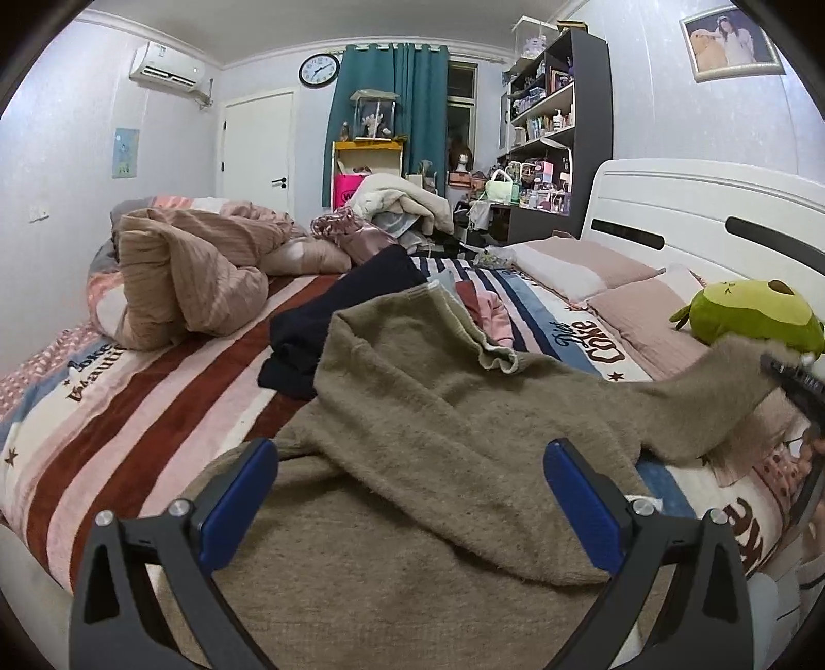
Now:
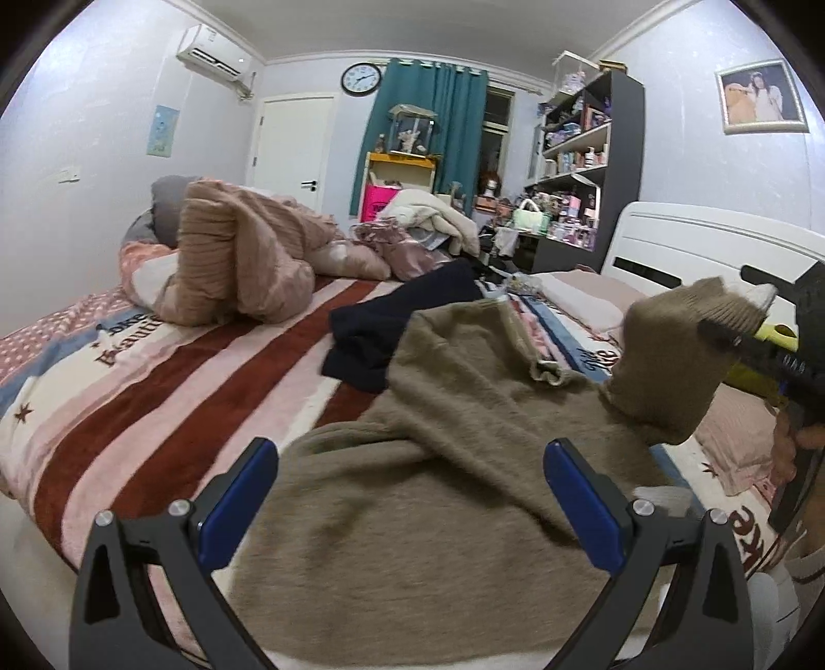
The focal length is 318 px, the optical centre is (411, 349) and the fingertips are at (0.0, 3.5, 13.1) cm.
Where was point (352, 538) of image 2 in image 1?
[254, 559]
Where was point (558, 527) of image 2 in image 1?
[476, 554]
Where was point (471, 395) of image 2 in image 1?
[395, 397]
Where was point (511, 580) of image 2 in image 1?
[409, 614]
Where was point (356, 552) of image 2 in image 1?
[257, 573]
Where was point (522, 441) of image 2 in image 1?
[441, 451]
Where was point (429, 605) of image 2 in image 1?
[317, 633]
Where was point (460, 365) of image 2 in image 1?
[380, 367]
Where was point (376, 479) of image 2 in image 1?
[284, 498]
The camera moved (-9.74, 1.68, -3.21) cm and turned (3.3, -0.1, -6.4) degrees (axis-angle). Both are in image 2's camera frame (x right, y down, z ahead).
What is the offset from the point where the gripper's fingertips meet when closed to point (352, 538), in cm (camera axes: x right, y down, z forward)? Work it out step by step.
Match in image 1: (254, 559)
Lens distortion: too large to triangulate
Estimated depth ≈ 21.4 cm
Right of the camera ≈ -4.6 cm
Down from the camera ≈ 14.9 cm
From the fingertips = (right, down, depth) − fingertips = (-4.6, 14.9, 21.4) − (0.0, 3.5, 13.1) = (-4.6, 11.4, 8.3) cm
If I closed now, would that point be between the fingertips? no
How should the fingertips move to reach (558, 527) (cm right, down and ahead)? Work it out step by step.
Match in image 1: (476, 554)
Lens distortion: too large to triangulate
Estimated depth ≈ 22.9 cm
Right of the camera ≈ 13.2 cm
Down from the camera ≈ 15.9 cm
From the fingertips = (right, down, depth) − fingertips = (13.2, 15.9, 22.9) − (0.0, 3.5, 13.1) = (13.2, 12.4, 9.8) cm
If I closed now, would that point be between the fingertips? no
